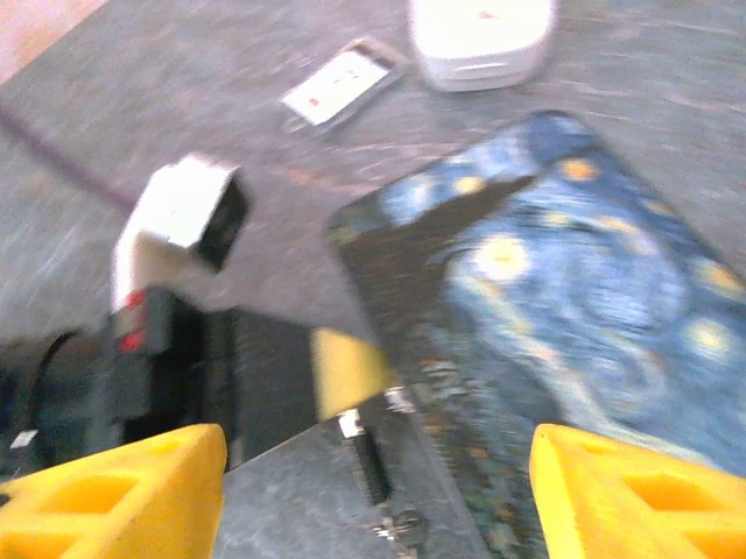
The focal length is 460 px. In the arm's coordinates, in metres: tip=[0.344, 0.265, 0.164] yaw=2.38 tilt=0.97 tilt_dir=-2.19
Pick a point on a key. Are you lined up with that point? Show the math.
Key: pixel (402, 536)
Where the gripper would land, going straight down: (442, 491)
Offset right in the picture ≈ -0.020 m
Offset up in the picture ≈ -0.019 m
Picture right, in the arm's axes = (cos(yaw), sin(yaw)) = (cos(2.38), sin(2.38)) = (-0.724, 0.690)
Picture up, in the arm's axes = (-sin(yaw), cos(yaw)) = (-0.690, -0.724)
Move = offset right * picture right + offset up * picture up = -0.020 * (-0.724, 0.690) + (-0.019) * (-0.690, -0.724) = (0.028, 0.000) m
Goal = tip + move = (0.344, 0.265) + (0.028, 0.000) = (0.372, 0.265) m
Distance to move = sqrt(0.028^2 + 0.000^2) = 0.028 m
Lined up (within 0.02 m)? 0.028 >= 0.02, so no
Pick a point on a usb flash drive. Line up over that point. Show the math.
Usb flash drive: pixel (373, 464)
Where the gripper would land, going straight down: (442, 491)
Offset right in the picture ≈ -0.023 m
Offset up in the picture ≈ 0.008 m
Picture right, in the arm's axes = (cos(yaw), sin(yaw)) = (cos(2.38), sin(2.38)) = (-0.724, 0.690)
Picture up, in the arm's axes = (-sin(yaw), cos(yaw)) = (-0.690, -0.724)
Move = offset right * picture right + offset up * picture up = -0.023 * (-0.724, 0.690) + 0.008 * (-0.690, -0.724) = (0.011, -0.022) m
Goal = tip + move = (0.344, 0.265) + (0.011, -0.022) = (0.355, 0.243) m
Distance to move = sqrt(0.011^2 + (-0.022)^2) = 0.025 m
Already lined up (within 0.02 m)? 0.025 >= 0.02, so no
